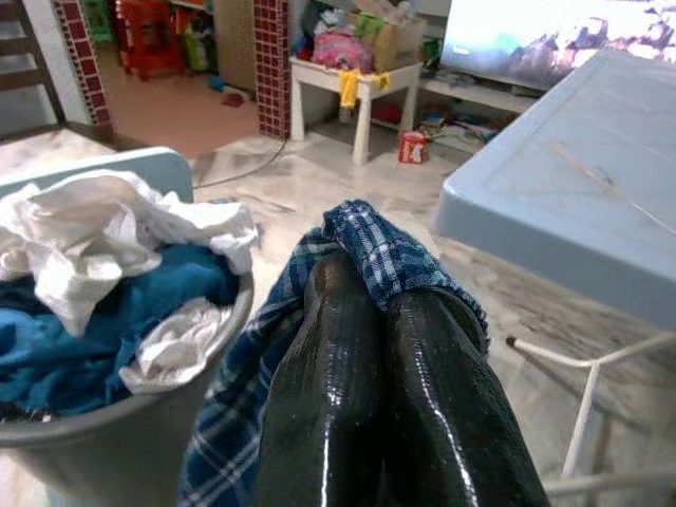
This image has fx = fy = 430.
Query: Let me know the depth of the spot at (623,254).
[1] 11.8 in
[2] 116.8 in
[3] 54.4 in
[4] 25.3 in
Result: 1
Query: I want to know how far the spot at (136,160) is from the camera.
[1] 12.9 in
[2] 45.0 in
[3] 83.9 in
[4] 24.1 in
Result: 4
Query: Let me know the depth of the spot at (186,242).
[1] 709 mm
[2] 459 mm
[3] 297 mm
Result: 2
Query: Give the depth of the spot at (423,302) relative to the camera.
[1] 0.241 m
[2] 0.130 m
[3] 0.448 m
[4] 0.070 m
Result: 4
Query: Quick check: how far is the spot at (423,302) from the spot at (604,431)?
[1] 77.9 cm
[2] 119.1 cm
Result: 2
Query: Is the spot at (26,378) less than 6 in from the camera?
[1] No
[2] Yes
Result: 1
